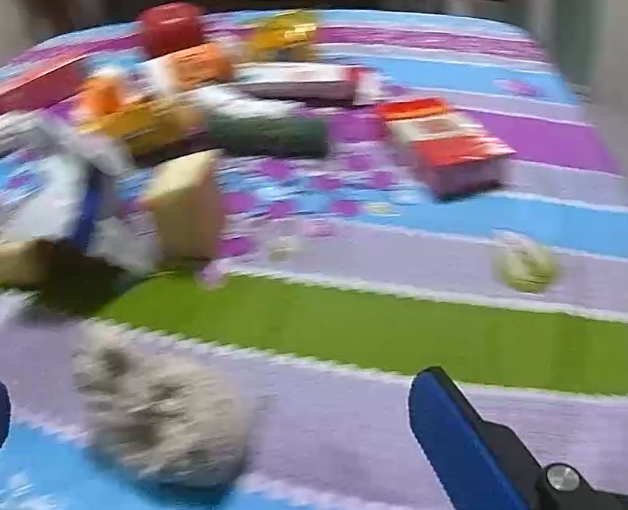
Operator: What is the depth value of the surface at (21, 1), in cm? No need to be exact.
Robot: Looks like 143 cm.
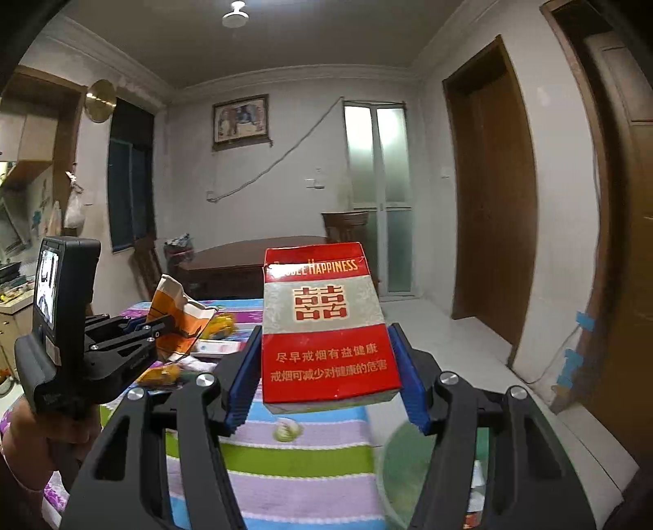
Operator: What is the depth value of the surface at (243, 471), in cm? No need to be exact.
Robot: Looks like 19 cm.
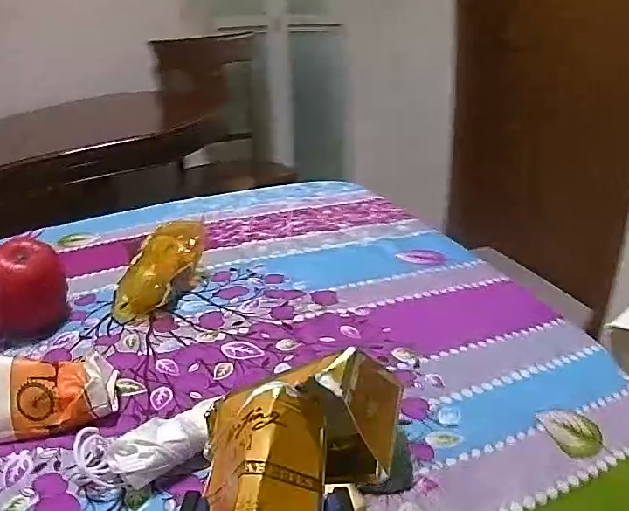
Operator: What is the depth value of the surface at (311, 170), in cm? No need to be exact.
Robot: Looks like 244 cm.
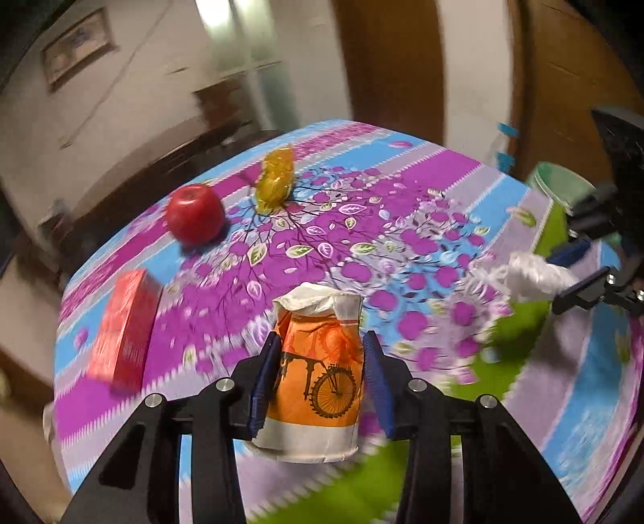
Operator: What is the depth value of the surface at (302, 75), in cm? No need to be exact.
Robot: Looks like 165 cm.
